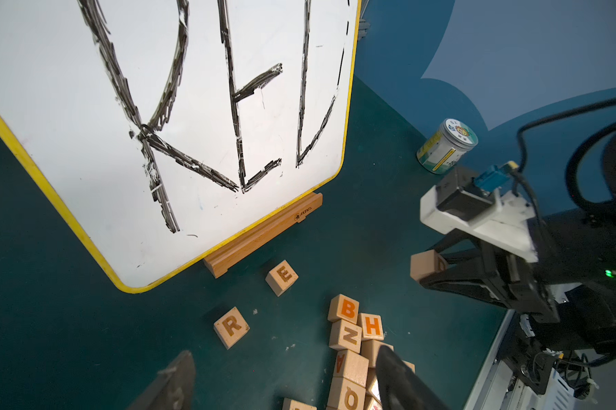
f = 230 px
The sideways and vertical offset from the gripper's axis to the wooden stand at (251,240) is 4 centimeters left and 6 centimeters down.
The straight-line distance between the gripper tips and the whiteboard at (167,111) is 18 centimeters.
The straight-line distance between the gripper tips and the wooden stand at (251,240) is 19 centimeters.
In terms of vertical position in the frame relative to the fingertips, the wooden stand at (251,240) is further up.
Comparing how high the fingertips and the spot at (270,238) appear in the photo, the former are lower.
